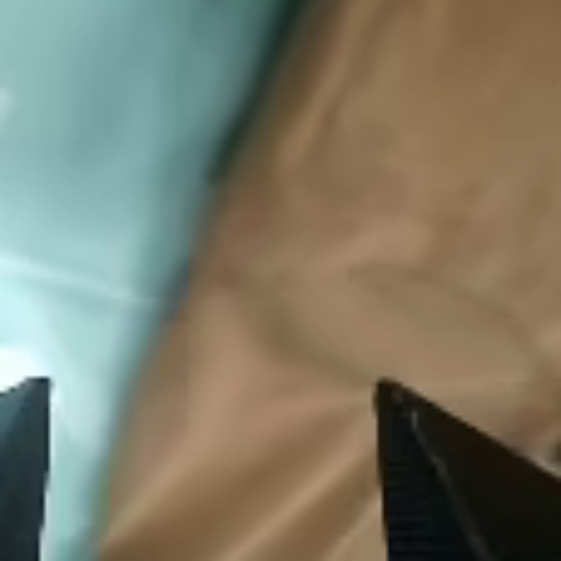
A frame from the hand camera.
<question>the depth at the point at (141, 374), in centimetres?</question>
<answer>24.6 centimetres</answer>
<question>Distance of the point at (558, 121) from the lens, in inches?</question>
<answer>11.3 inches</answer>
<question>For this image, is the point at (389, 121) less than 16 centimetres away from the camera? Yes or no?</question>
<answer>no</answer>
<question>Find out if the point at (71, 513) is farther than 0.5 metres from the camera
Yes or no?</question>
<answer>no</answer>
